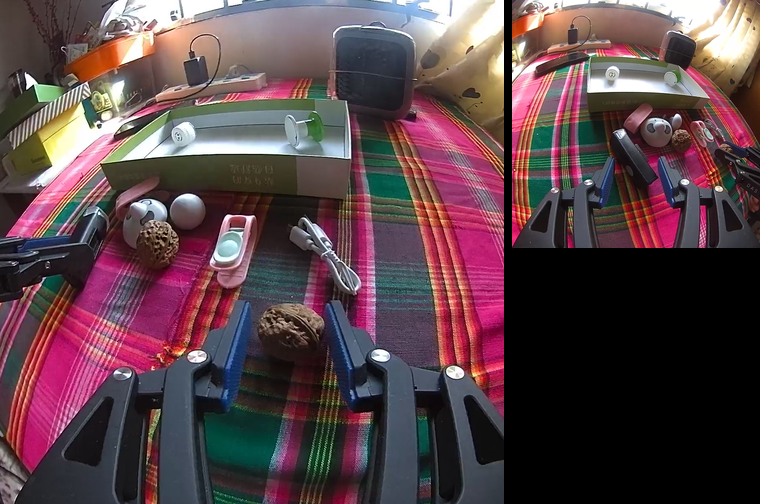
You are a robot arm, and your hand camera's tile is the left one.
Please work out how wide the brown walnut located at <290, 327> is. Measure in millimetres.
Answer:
It measures about 29 mm.
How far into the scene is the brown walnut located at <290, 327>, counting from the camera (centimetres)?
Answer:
About 10.2 cm.
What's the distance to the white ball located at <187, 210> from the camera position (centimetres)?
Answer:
16.7 cm.
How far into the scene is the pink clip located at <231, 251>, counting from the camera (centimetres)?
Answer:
Around 13.3 cm.
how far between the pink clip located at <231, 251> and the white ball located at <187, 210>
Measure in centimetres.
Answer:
Roughly 5.8 cm.
